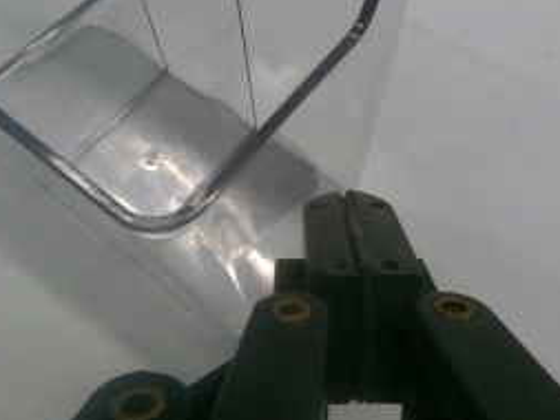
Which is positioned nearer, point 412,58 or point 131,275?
point 131,275

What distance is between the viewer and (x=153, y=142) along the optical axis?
168 mm

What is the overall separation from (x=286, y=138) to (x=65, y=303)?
0.285 feet

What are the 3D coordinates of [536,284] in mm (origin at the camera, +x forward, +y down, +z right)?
(140, 22, 77)

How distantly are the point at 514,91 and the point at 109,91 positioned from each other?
148 mm

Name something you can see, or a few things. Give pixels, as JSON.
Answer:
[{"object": "clear organizer", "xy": [167, 85]}]

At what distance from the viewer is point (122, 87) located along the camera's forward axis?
18.0cm

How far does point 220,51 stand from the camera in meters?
0.187

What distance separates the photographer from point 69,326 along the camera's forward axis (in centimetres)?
14.1

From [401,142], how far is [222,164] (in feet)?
0.202

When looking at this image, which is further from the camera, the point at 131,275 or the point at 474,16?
the point at 474,16

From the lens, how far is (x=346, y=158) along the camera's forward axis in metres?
0.161

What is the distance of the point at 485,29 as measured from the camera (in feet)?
0.597

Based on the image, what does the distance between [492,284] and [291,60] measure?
0.108 m

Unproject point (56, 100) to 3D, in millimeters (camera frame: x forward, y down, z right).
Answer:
(178, -40, -81)

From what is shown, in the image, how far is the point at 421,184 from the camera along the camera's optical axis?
6.15 inches

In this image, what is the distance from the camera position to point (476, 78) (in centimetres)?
17.3
